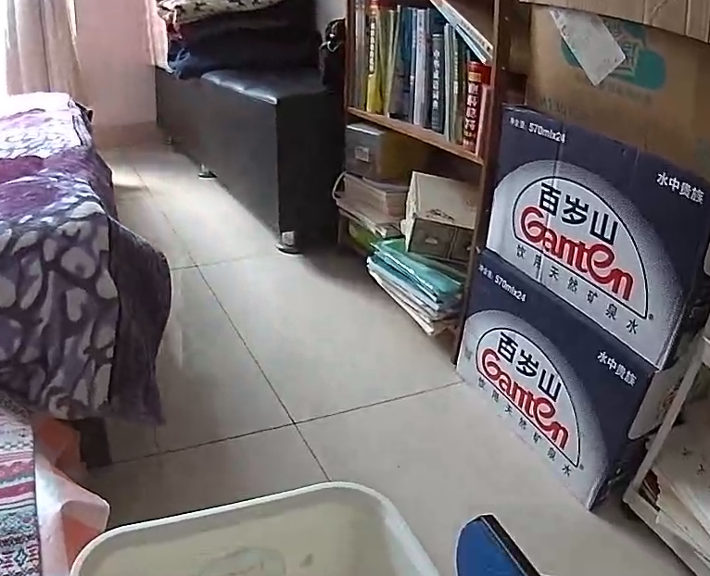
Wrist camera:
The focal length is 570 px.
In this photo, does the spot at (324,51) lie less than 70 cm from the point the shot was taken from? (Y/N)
N.
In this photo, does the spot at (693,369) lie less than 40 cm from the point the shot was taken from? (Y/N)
N.
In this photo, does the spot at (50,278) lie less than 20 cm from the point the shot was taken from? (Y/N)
N.
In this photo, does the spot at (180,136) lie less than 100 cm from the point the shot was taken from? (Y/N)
N.
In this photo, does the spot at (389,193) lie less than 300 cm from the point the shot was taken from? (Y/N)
Y.
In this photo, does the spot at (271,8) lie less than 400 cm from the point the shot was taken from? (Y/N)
Y.
